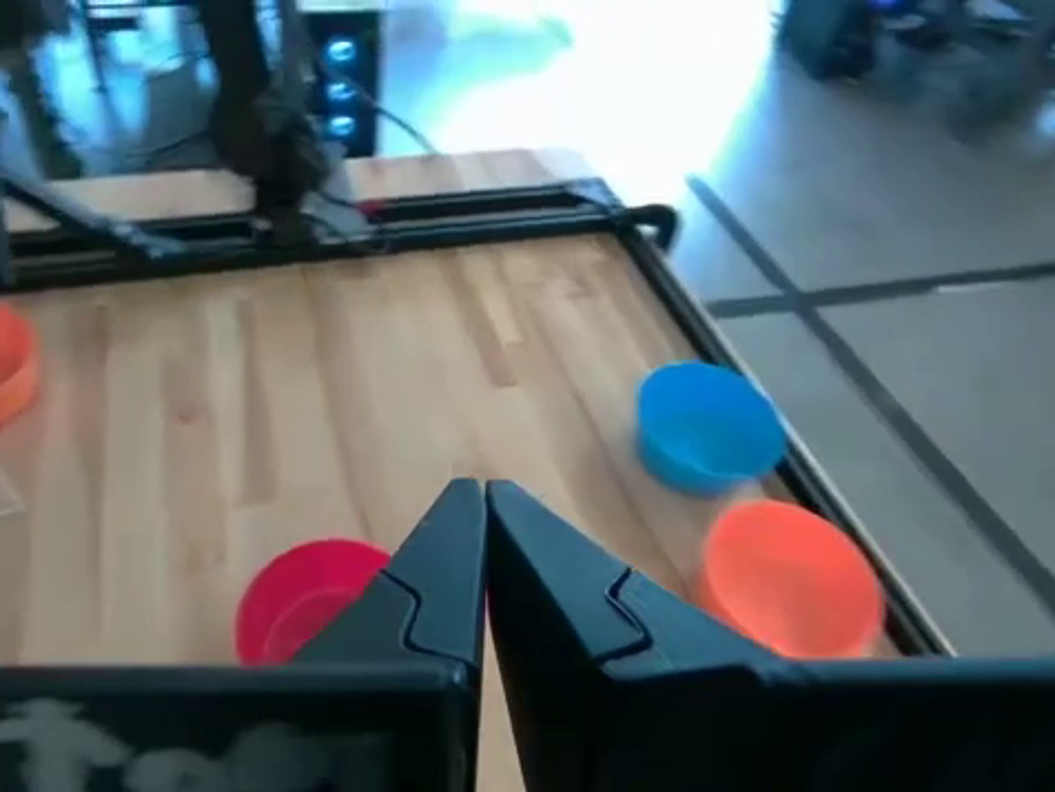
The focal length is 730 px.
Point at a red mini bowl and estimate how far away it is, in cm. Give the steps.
Position in the image: (318, 575)
Edges: (240, 653), (351, 542)
Size in pixels = sqrt((351 - 240)^2 + (653 - 542)^2) = 157 px
Real size: about 9.7 cm
Depth = focal length * real size / size in pixels = 730 * 9.7 / 157 = 45.1 cm
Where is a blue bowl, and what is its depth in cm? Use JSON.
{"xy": [708, 420], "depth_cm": 62.0}
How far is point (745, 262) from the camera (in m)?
2.33
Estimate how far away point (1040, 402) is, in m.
1.98
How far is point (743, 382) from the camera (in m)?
0.61
